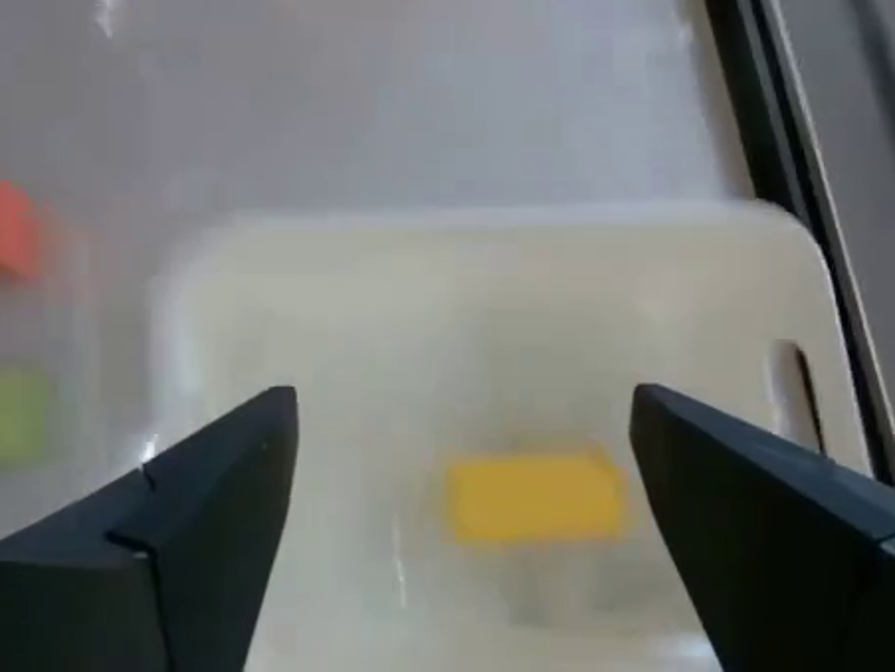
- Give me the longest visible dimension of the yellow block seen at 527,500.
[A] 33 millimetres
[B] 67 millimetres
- [B] 67 millimetres
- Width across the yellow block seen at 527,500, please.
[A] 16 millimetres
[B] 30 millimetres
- [B] 30 millimetres
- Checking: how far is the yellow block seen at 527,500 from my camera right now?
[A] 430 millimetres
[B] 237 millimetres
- [B] 237 millimetres
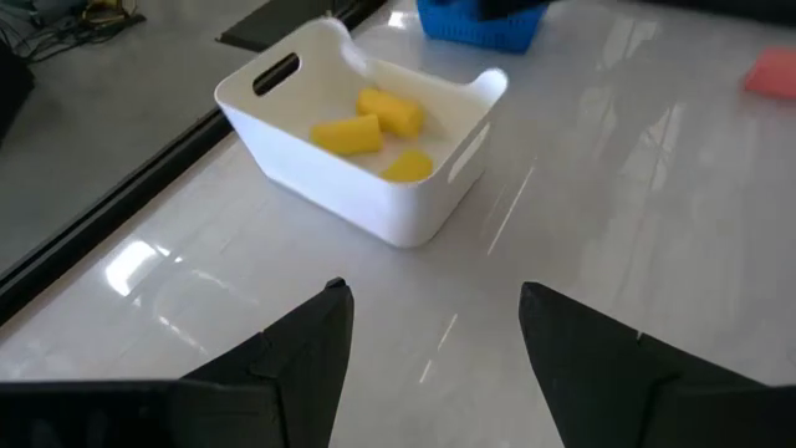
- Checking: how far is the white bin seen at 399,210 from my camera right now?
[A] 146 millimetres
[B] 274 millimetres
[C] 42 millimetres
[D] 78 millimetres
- [B] 274 millimetres
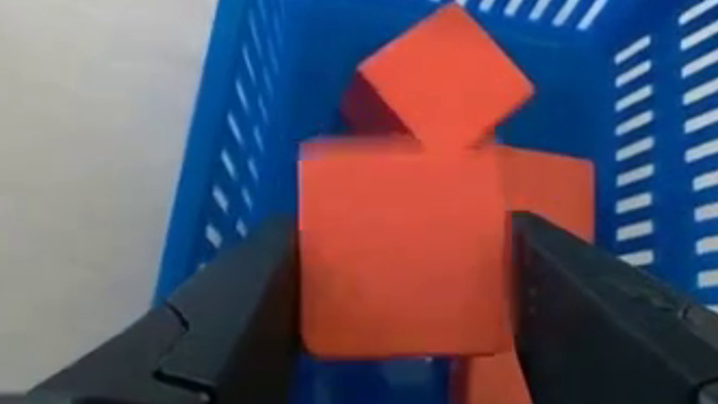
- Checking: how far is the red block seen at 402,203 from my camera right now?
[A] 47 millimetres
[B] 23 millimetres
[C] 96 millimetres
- [C] 96 millimetres
